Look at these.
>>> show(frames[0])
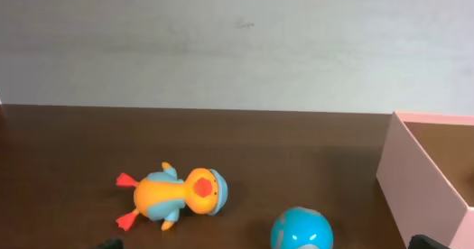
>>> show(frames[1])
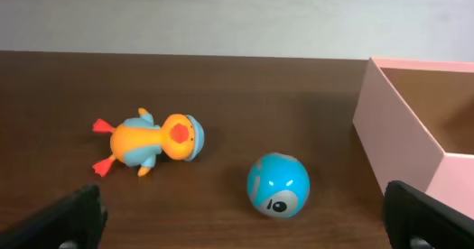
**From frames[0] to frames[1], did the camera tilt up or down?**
down

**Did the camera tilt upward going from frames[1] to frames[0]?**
yes

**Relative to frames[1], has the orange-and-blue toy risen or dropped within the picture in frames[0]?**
dropped

